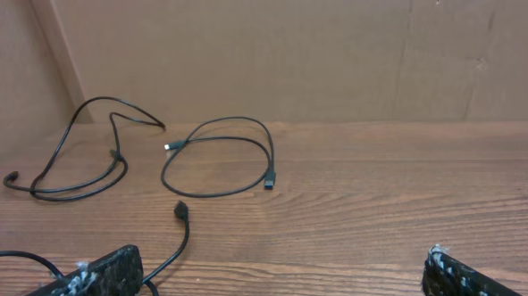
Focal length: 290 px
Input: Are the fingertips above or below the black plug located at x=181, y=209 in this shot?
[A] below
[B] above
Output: A
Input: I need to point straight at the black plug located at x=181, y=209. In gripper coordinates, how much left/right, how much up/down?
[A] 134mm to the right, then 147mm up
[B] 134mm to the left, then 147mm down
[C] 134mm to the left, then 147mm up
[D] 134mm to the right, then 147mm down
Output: B
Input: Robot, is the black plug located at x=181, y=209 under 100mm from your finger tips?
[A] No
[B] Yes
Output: A
